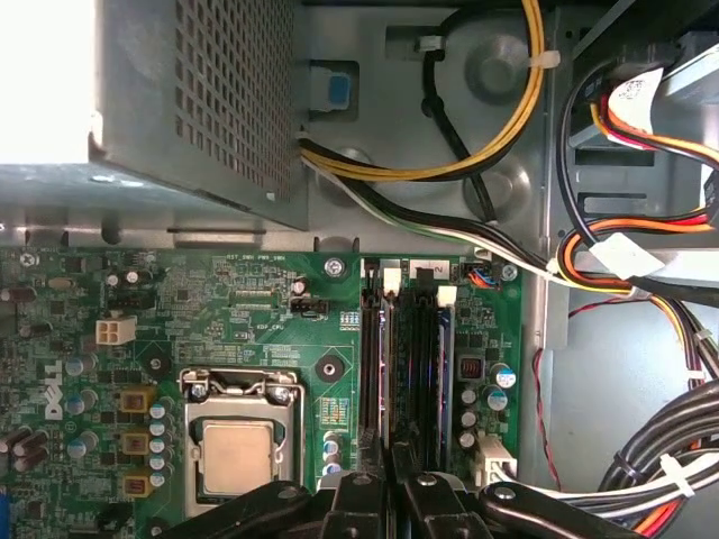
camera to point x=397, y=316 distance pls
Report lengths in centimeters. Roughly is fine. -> It's roughly 17 cm from the lens.
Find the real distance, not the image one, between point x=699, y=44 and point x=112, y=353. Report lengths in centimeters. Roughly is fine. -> roughly 23 cm
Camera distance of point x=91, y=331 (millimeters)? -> 192 mm.
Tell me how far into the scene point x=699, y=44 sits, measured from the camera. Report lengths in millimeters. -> It's roughly 113 mm from the lens.
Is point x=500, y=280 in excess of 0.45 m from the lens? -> No
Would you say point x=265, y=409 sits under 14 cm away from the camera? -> No
